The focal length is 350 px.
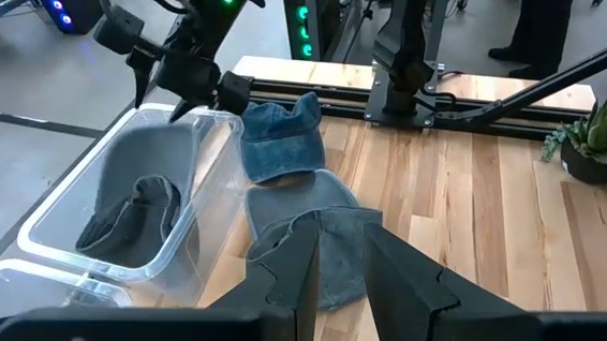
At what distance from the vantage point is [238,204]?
57.0 cm

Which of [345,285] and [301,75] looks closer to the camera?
[345,285]

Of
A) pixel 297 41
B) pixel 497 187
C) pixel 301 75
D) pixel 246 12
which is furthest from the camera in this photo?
pixel 246 12

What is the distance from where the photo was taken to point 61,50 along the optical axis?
284.8cm

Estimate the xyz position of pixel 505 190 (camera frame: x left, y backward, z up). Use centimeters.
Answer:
(-32.3, -54.1, -3.2)

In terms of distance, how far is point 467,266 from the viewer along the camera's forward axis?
0.464m

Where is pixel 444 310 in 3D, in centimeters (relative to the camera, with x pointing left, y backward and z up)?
(-2.4, -5.7, -2.4)

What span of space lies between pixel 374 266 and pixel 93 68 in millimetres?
3068

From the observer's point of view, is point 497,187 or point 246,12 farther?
point 246,12

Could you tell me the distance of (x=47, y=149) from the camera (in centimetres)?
202.7

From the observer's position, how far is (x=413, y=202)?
0.546 meters

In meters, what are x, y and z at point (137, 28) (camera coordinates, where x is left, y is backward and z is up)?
(0.195, -0.418, 0.167)

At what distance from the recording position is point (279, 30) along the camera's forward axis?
2671mm

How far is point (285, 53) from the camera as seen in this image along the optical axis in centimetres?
243.1

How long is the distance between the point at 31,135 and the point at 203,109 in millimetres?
2206

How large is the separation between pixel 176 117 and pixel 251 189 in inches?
6.56

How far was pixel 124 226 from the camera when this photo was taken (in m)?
0.450

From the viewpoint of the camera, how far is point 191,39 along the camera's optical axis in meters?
0.411

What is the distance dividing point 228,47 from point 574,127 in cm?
241.3

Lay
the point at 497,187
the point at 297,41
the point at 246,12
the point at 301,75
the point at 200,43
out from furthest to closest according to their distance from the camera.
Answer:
the point at 246,12 → the point at 297,41 → the point at 301,75 → the point at 497,187 → the point at 200,43

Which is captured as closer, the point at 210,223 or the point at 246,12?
the point at 210,223

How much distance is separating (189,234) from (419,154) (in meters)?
0.414

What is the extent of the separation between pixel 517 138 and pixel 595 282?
10.79 inches
